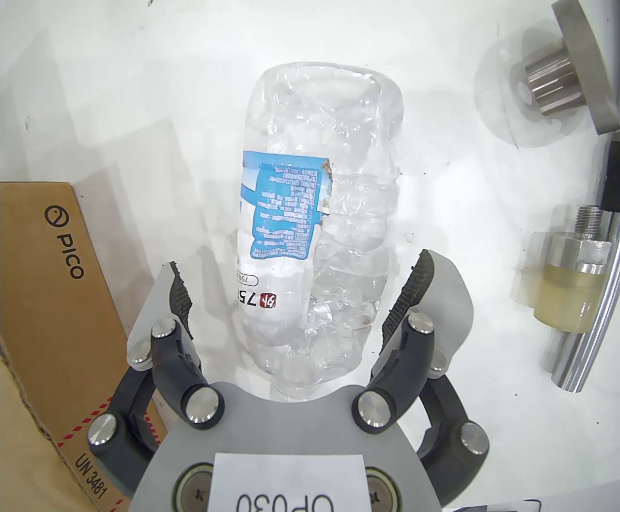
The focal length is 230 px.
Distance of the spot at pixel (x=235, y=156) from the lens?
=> Approximately 0.151 metres.
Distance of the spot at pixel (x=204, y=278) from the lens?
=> Approximately 0.183 metres.
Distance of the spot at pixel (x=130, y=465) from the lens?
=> Approximately 0.060 metres.
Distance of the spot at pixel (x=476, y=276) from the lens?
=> Approximately 0.125 metres.
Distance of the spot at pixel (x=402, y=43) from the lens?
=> Approximately 0.108 metres.
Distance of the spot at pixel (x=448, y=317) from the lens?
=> Approximately 0.068 metres.
